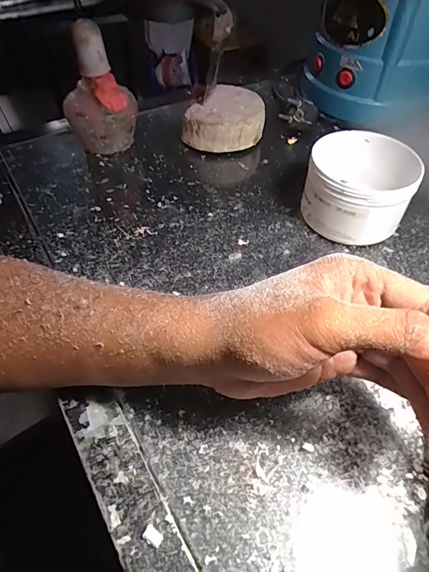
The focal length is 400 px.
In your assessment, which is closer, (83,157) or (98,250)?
(98,250)

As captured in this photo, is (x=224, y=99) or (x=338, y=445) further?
(x=224, y=99)

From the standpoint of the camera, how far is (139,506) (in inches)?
8.86

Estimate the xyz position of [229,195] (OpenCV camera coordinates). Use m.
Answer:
(0.015, -0.091, 0.407)

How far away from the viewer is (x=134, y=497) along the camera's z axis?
8.98 inches

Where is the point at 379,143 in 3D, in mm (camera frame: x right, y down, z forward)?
(155, -135, 380)

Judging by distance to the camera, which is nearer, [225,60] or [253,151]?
[253,151]

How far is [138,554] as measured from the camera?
210mm

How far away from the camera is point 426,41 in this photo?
0.431 m

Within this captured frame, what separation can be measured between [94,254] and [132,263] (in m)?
0.037

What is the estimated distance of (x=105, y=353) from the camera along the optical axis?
221 mm

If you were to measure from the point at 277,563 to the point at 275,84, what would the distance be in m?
0.580

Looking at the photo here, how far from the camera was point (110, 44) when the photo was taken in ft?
2.607

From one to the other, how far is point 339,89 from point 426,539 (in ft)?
1.476

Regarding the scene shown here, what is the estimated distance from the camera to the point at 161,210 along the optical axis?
0.388m

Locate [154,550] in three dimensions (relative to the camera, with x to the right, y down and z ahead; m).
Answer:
(-0.032, 0.139, 0.212)

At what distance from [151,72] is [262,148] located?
62.3cm

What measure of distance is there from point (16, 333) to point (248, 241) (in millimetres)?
206

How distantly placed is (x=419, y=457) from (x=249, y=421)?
0.338ft

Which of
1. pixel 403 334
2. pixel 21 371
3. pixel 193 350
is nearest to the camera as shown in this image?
pixel 403 334

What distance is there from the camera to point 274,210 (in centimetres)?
39.3

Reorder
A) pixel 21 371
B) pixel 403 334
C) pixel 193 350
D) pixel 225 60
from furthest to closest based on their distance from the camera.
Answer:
pixel 225 60
pixel 21 371
pixel 193 350
pixel 403 334

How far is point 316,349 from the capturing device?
0.180 m
